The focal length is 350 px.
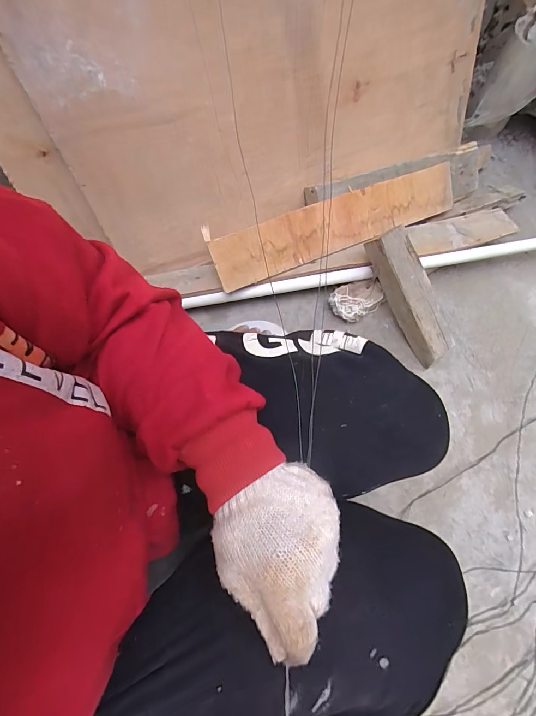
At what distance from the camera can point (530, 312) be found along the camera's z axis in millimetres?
647

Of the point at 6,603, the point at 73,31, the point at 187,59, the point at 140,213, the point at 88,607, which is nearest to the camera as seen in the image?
the point at 6,603

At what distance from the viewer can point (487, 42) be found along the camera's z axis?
74.2 cm

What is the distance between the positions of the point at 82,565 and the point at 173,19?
583 mm

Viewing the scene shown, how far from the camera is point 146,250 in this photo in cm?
58.3

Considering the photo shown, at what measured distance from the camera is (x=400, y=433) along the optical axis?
0.31m

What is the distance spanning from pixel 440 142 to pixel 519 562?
72.5 cm

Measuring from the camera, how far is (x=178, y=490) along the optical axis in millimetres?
348

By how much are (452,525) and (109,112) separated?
0.77 meters

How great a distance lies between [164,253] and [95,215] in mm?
112

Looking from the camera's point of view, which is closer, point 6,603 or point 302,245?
point 6,603

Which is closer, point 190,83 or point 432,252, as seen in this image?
point 190,83

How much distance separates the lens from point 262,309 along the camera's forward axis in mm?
624

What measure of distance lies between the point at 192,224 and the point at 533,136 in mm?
782

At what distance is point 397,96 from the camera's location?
0.57 m

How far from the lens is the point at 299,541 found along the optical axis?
23.8 centimetres

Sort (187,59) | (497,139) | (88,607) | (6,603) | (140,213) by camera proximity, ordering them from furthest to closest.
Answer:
(497,139) → (140,213) → (187,59) → (88,607) → (6,603)

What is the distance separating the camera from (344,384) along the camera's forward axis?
0.32 m

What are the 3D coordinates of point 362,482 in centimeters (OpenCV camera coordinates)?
(9.0, 11.6, 33.9)

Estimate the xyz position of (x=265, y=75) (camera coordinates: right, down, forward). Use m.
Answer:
(-0.003, -0.418, 0.500)

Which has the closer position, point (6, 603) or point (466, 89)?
point (6, 603)

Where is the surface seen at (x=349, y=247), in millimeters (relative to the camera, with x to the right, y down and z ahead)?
(146, -199, 615)

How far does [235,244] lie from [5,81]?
32.4 centimetres
